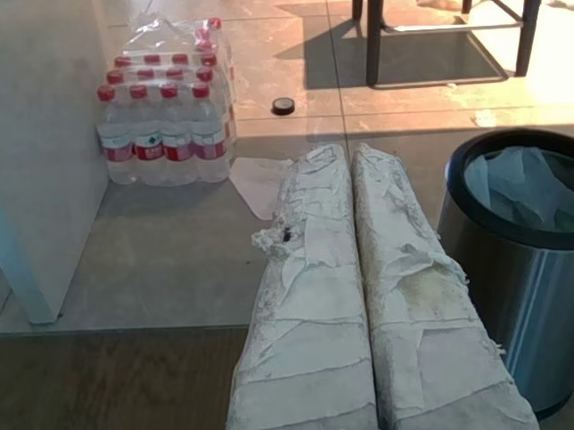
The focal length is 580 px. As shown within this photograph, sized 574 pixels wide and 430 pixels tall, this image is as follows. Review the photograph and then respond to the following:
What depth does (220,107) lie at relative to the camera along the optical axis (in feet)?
3.773

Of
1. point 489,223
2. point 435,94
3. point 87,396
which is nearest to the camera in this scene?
point 489,223

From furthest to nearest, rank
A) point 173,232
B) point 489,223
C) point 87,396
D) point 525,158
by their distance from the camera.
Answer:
point 173,232 → point 87,396 → point 525,158 → point 489,223

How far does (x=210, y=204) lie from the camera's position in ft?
3.816

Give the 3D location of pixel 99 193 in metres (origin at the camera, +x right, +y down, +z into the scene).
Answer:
(-0.378, -0.043, 1.169)

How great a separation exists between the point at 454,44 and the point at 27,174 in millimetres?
1251

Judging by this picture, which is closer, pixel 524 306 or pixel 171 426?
pixel 524 306

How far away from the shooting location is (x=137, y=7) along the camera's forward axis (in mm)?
1981

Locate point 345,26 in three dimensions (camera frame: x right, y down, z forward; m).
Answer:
(0.179, -0.585, 1.775)

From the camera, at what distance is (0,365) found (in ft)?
2.960

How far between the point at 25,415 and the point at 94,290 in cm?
23.1

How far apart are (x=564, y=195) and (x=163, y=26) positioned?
37.29 inches

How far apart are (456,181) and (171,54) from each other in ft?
2.483

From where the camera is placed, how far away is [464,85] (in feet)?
4.820

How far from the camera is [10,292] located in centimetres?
101.2

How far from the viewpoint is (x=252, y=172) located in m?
1.232

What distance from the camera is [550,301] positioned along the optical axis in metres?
0.628

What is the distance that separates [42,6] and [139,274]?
1.565 feet

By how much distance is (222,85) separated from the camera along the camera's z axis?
3.943 feet

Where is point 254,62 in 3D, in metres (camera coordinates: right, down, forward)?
(-0.093, -0.429, 1.622)

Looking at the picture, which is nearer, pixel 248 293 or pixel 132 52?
pixel 248 293

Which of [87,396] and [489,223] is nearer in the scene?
[489,223]

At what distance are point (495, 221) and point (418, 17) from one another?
1397 mm
